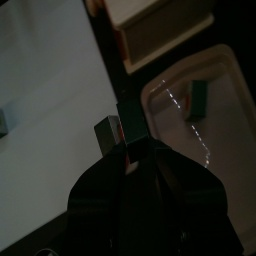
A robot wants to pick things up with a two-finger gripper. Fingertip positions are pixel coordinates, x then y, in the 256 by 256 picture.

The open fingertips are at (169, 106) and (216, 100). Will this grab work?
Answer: Yes

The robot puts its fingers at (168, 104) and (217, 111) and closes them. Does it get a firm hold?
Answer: Yes

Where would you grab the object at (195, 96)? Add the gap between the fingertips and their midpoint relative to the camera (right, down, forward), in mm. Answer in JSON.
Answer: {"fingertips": [[177, 103], [208, 105]], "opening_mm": 44, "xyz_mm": [93, -26, 226]}

